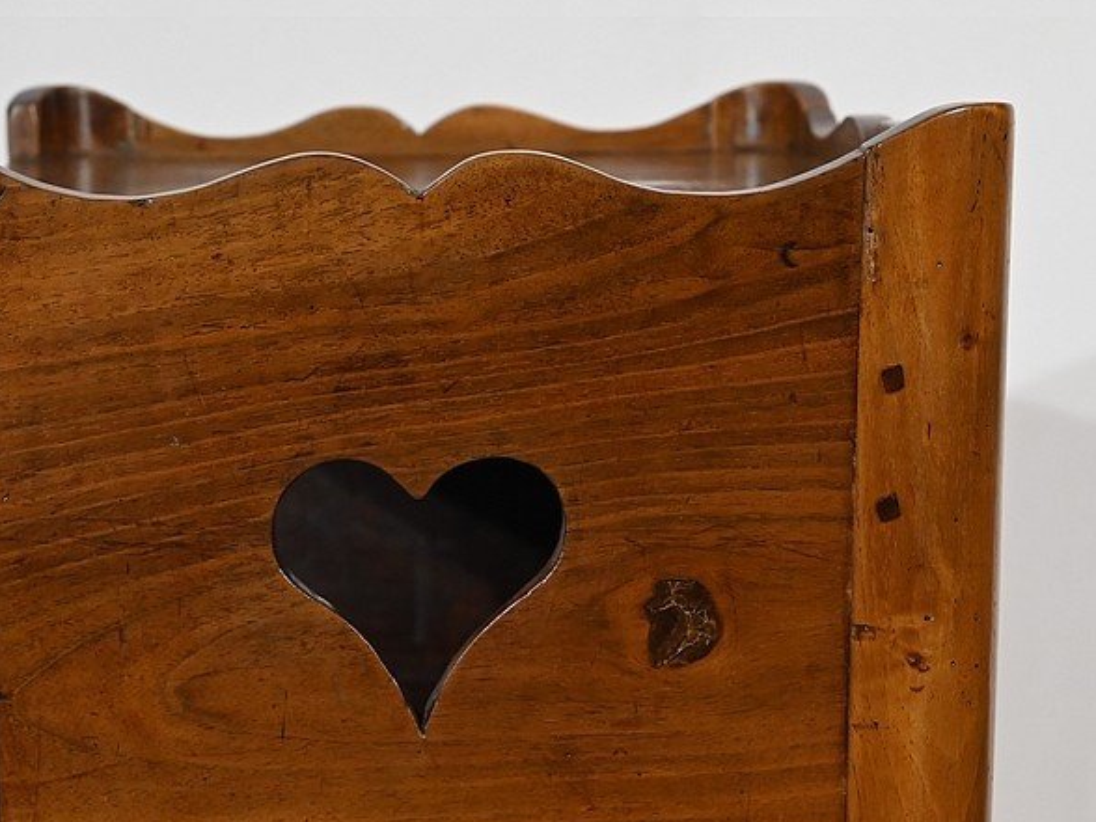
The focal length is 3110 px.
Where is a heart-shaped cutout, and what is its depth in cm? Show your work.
Location: (418, 556)
Endpoints: (280, 563), (560, 552)
Size in pixels = sqrt((560 - 280)^2 + (563 - 552)^2) = 280 px
Real size: about 7.3 cm
Distance = focal length * real size / size in pixels = 3110 * 7.3 / 280 = 81.1 cm
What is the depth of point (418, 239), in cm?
61.4
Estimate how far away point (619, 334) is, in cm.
61.9
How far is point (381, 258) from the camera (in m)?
0.61
